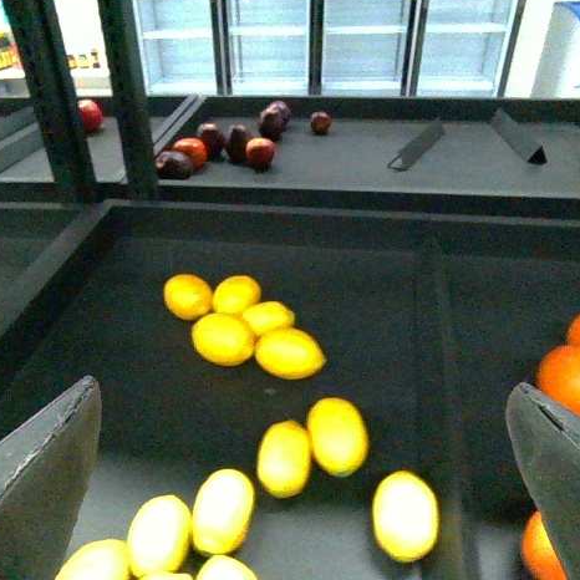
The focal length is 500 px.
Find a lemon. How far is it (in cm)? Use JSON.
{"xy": [416, 527], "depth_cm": 43.8}
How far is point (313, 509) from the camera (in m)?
0.515
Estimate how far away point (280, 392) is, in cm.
65.2
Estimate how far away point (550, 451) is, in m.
0.087
